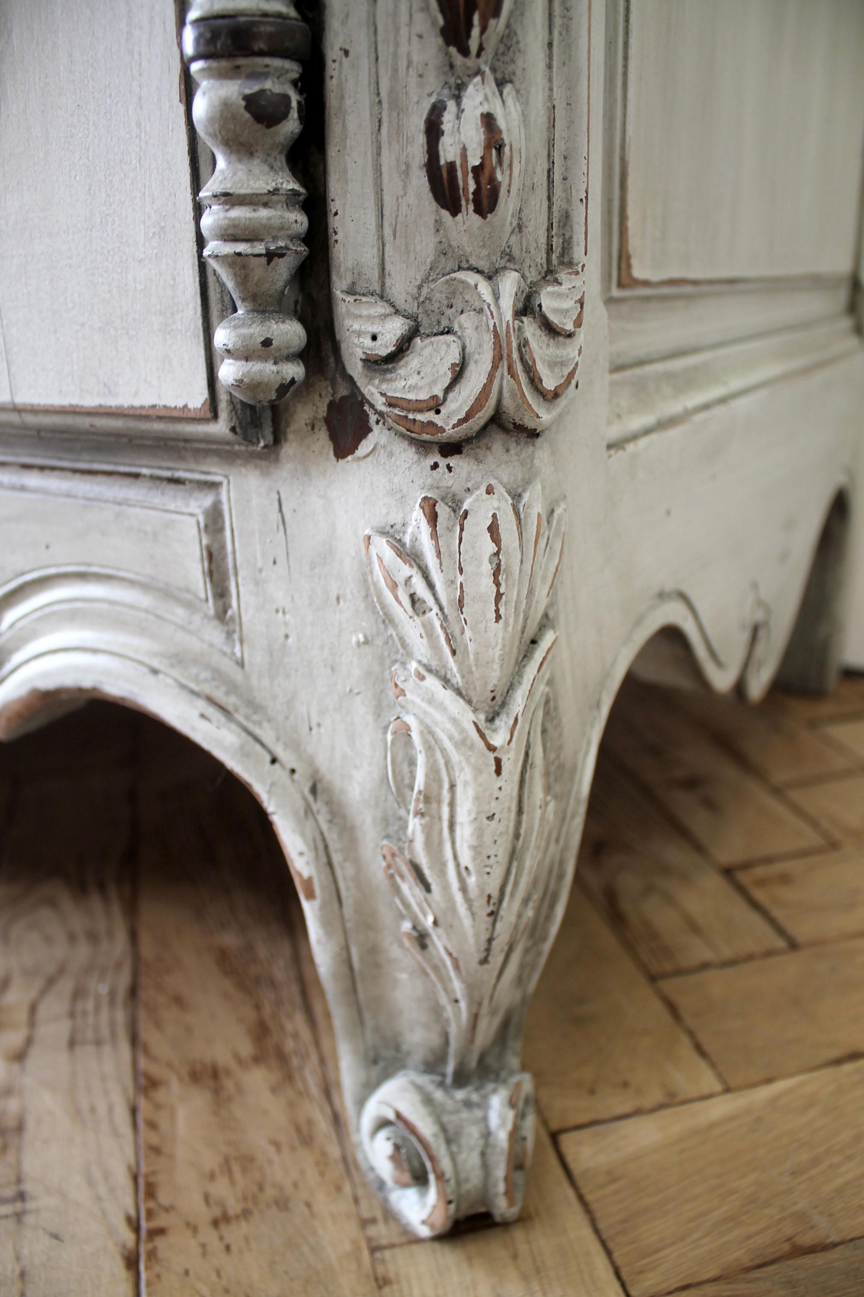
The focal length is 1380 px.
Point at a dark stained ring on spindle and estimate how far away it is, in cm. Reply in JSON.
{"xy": [245, 38], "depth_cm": 33.4}
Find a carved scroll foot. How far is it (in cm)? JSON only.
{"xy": [449, 1148], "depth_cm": 41.0}
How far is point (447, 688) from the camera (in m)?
0.376
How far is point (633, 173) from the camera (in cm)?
41.0
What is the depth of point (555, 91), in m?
0.354
